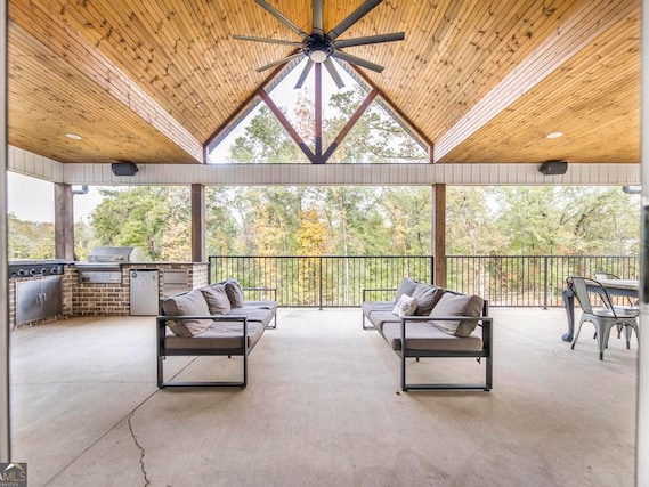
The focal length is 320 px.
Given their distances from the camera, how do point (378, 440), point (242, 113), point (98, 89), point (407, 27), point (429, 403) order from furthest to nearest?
point (242, 113)
point (407, 27)
point (98, 89)
point (429, 403)
point (378, 440)

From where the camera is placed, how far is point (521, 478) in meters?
1.63

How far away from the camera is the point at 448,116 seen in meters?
4.81

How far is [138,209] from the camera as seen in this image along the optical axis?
9690mm

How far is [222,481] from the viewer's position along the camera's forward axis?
1557mm

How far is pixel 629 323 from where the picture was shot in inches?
129

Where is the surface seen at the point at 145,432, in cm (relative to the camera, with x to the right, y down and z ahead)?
(-110, 116, 195)

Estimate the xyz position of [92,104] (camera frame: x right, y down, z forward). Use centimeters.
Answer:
(-243, -146, 334)

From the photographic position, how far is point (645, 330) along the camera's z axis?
0.86 m

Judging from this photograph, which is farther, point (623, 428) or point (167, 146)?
point (167, 146)

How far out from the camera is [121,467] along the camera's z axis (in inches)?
65.3

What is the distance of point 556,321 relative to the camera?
4.94 metres

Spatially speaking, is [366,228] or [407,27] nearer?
[407,27]

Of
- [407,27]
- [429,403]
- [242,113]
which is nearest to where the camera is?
[429,403]

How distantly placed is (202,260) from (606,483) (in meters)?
5.51

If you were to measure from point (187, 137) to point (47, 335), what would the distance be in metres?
3.33

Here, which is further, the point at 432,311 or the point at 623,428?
the point at 432,311

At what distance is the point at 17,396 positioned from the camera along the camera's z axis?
240 cm

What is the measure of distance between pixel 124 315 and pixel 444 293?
4.95 metres

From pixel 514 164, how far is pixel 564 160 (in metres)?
0.77

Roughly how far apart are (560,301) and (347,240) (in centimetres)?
532

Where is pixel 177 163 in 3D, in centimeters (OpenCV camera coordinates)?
(-261, -142, 565)

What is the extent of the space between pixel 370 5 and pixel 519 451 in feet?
11.0
